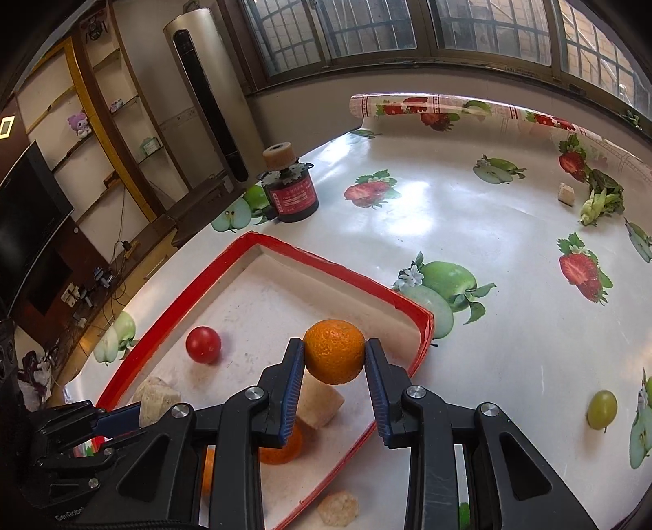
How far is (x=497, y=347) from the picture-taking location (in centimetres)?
14.5

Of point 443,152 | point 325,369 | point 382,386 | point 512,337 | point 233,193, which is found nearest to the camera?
point 382,386

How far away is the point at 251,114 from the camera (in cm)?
163.1

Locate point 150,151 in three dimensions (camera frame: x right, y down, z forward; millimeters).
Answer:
(-1321, -935, 1283)

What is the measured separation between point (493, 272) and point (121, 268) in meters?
1.977

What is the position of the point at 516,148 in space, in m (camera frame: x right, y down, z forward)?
(0.307, -0.221, 0.291)

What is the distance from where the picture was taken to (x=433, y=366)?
15.2 centimetres

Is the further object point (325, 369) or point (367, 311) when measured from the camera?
point (367, 311)

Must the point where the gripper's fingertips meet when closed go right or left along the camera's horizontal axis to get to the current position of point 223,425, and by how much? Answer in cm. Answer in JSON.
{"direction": "left", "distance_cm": 3.3}

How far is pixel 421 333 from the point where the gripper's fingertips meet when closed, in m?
0.059

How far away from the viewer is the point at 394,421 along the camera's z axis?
0.227 ft

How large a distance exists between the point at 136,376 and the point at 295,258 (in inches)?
8.29

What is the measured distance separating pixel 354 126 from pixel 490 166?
125.9 cm

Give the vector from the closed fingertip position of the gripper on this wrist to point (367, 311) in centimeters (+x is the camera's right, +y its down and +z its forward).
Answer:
(2.5, -1.3, 5.9)

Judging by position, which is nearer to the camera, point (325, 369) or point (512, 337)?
point (325, 369)

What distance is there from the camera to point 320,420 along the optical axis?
0.125m

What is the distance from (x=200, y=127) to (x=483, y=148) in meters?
2.050

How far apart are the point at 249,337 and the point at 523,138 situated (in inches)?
19.35

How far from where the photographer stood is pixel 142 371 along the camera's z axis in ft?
0.628

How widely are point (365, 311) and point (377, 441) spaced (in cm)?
9.6

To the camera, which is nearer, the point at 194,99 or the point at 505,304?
the point at 505,304

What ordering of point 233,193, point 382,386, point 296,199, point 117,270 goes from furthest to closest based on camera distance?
point 117,270
point 233,193
point 296,199
point 382,386

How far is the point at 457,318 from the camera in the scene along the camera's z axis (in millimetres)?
169

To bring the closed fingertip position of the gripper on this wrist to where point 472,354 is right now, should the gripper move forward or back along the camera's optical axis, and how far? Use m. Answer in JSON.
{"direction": "forward", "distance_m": 0.019}

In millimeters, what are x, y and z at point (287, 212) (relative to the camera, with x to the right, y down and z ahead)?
(-53, -80, 285)

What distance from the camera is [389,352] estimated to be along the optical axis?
166 millimetres

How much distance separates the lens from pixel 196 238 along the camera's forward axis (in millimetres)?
295
